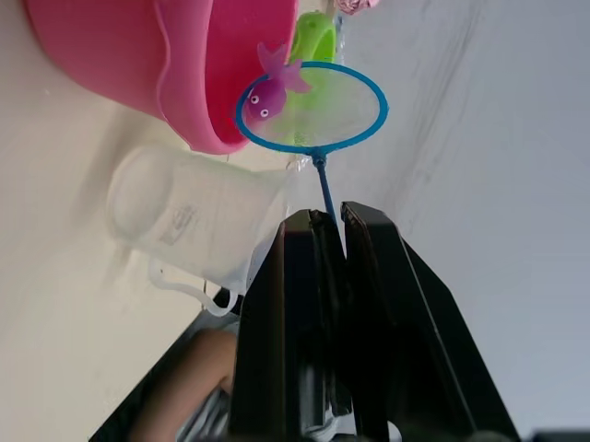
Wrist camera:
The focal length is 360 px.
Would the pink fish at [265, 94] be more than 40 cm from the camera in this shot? no
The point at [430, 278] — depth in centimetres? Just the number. 6.5
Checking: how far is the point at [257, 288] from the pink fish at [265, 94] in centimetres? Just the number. 13.5
